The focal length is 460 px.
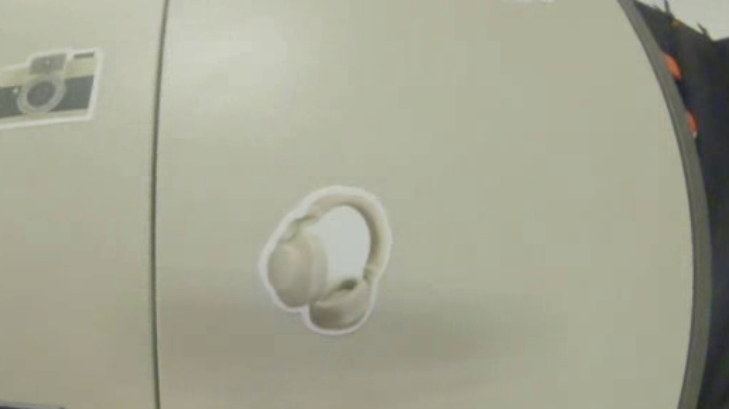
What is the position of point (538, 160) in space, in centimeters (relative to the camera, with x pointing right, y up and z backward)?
(7.5, 2.5, -18.4)

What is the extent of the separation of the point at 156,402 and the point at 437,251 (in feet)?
0.391

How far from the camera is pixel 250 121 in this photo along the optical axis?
159 millimetres

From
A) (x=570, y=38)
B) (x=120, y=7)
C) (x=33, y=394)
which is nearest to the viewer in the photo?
(x=33, y=394)

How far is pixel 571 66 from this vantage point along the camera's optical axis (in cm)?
20.4

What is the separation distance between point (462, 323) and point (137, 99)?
0.154m

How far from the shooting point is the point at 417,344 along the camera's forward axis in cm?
15.5

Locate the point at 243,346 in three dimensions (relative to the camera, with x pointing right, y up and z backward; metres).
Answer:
(-0.040, -0.054, -0.141)

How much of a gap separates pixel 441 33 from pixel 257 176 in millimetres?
111

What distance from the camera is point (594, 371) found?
17.3 centimetres

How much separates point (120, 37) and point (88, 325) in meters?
0.133

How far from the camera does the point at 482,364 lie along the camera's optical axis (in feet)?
0.524

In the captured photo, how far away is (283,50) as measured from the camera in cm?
16.9

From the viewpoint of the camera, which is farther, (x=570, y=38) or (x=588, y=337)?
(x=570, y=38)

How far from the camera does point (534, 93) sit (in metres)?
0.192

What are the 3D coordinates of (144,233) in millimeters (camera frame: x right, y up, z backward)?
(-75, -9, -143)

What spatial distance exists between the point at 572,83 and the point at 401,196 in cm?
11.9

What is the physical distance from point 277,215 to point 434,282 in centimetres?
6.2

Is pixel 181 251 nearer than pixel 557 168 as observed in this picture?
Yes

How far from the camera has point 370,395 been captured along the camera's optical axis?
0.484ft

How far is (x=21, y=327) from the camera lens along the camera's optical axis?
4.88 inches

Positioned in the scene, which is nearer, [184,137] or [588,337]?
[184,137]

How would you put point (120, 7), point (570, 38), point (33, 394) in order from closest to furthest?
point (33, 394) → point (120, 7) → point (570, 38)
